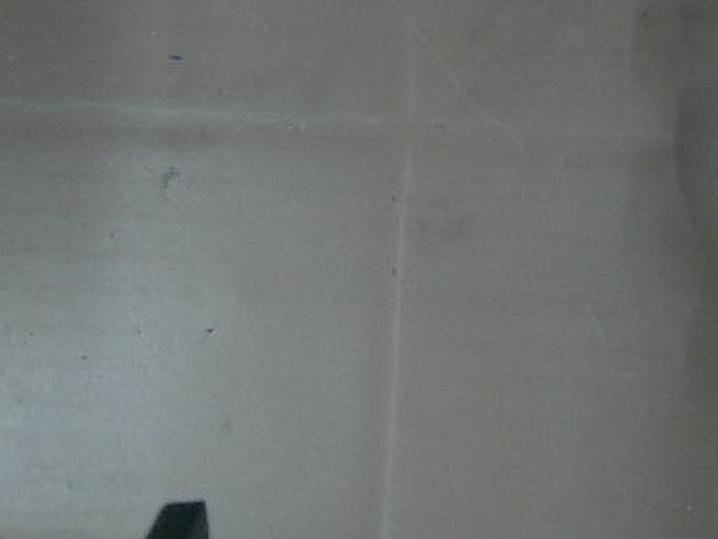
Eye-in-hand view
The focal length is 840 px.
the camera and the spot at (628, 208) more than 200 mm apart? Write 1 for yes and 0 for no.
1
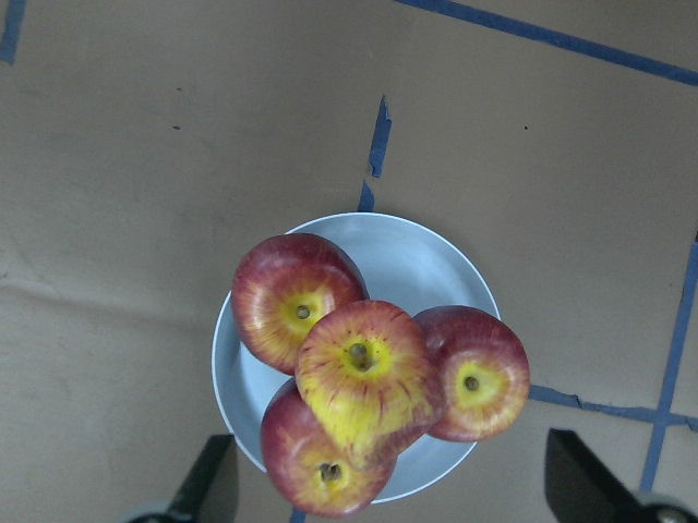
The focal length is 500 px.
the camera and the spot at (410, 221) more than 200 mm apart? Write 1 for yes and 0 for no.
1
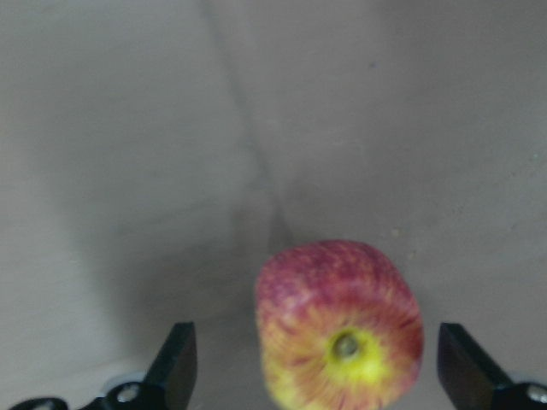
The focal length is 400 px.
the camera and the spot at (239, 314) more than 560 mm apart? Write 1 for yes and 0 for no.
0
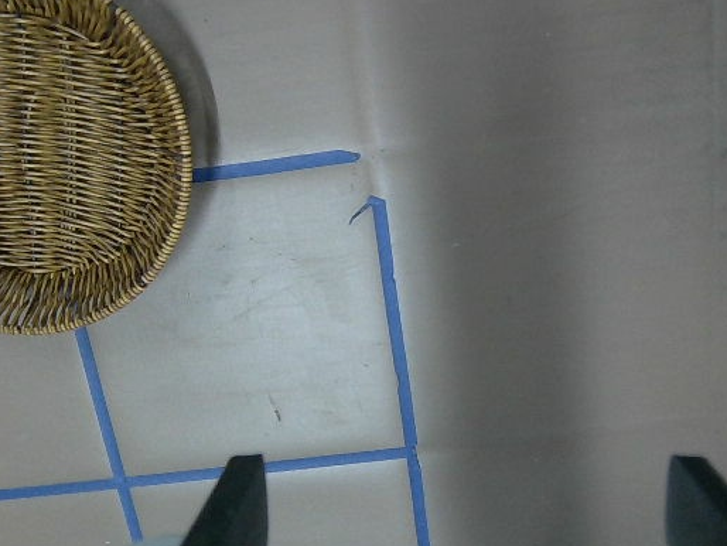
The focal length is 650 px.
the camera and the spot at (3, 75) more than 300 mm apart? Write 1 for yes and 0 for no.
1
